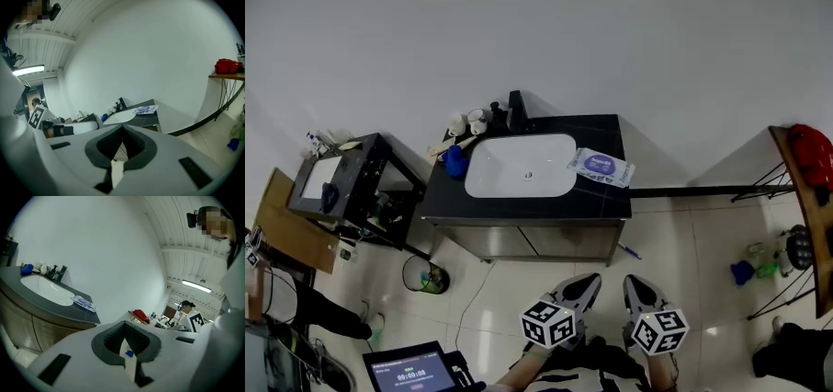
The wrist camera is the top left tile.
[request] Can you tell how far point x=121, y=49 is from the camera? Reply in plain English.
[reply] Along the camera's viewing axis, point x=121, y=49 is 682 millimeters out.
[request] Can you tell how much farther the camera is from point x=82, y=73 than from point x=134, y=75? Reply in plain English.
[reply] In this image, point x=82, y=73 is behind point x=134, y=75 by roughly 409 millimeters.
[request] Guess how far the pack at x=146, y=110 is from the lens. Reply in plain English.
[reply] The distance from the camera to the pack at x=146, y=110 is 450 millimeters.
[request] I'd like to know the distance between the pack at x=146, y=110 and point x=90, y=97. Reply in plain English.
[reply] The distance from the pack at x=146, y=110 to point x=90, y=97 is 1143 millimeters.
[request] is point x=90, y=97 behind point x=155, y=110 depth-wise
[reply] yes
